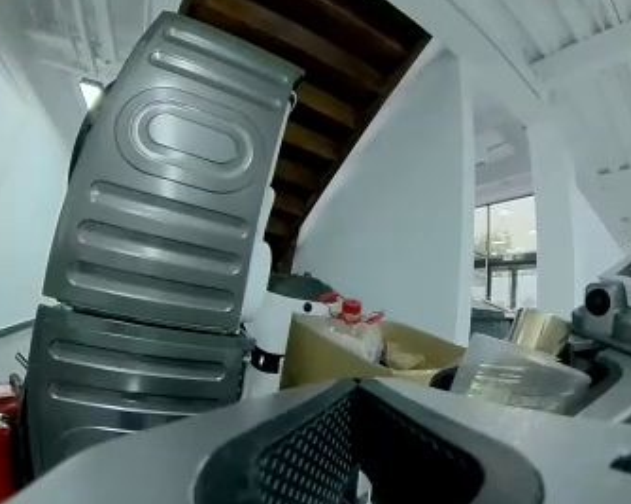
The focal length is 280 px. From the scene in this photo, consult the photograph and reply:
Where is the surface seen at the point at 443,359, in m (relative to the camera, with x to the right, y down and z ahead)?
(0.488, 0.429, 1.003)

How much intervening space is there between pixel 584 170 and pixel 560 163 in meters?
1.400

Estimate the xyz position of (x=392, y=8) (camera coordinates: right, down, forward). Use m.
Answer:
(0.375, -1.361, 1.245)

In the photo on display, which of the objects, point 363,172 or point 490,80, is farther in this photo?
point 363,172

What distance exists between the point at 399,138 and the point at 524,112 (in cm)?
91.9

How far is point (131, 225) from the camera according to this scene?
62.0 cm

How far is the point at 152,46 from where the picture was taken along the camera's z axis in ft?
2.088

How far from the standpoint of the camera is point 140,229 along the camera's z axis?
2.067ft

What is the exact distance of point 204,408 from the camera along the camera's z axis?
0.657 metres

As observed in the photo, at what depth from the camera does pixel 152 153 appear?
646 mm

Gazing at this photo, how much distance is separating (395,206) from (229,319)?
1.129m

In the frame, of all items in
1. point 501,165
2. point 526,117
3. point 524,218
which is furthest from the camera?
point 524,218

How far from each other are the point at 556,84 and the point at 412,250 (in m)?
1.494

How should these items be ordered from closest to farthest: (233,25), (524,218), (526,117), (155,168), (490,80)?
(155,168)
(233,25)
(490,80)
(526,117)
(524,218)

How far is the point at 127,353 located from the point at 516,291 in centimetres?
609.6

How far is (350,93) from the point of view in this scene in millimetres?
1631

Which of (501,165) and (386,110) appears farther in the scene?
(501,165)

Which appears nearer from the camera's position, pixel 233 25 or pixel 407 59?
pixel 233 25

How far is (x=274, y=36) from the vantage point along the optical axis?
1.276 m

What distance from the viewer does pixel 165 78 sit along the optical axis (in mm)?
657

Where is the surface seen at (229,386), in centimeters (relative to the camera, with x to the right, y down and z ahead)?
(-22.5, 34.0, 69.2)

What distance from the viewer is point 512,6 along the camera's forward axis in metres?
1.024

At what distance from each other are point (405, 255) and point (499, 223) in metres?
4.622
